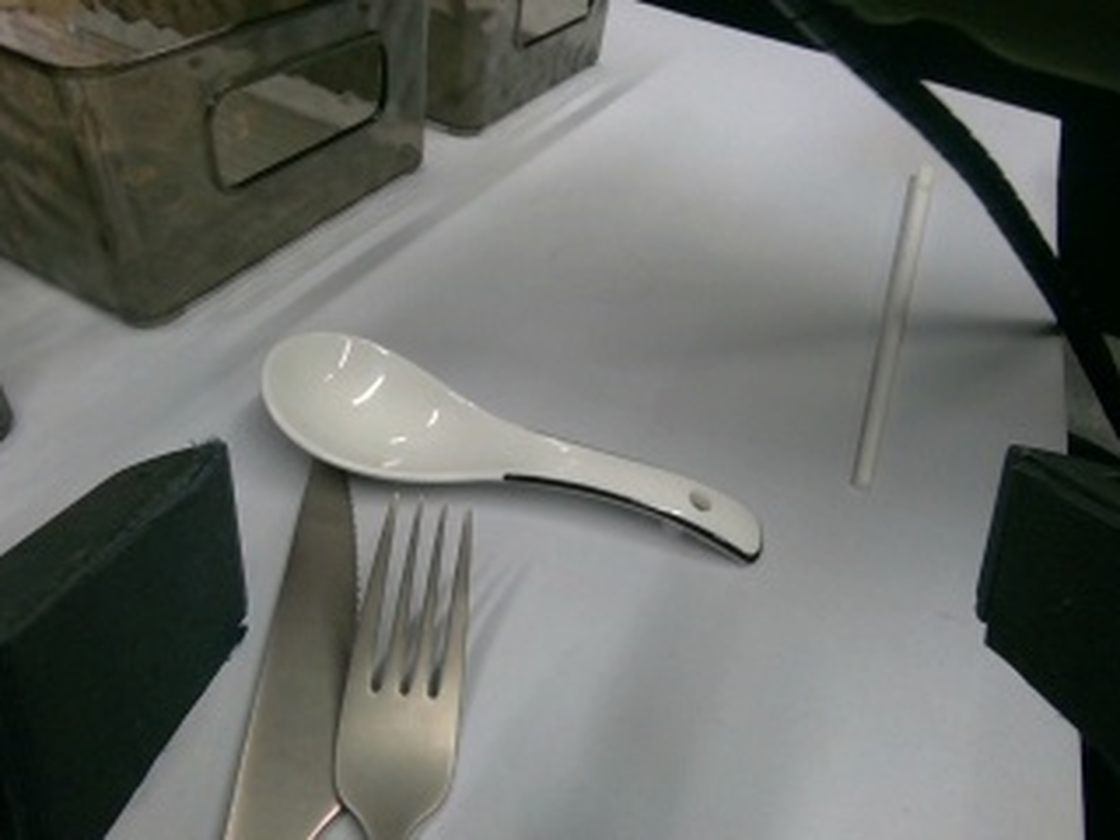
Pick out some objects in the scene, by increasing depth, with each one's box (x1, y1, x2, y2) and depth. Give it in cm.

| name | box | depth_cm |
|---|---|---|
| silver knife | [224, 458, 357, 840] | 14.2 |
| silver fork | [336, 500, 472, 840] | 15.6 |
| white ceramic spoon | [262, 332, 763, 564] | 20.4 |
| white stick | [854, 164, 934, 490] | 36.3 |

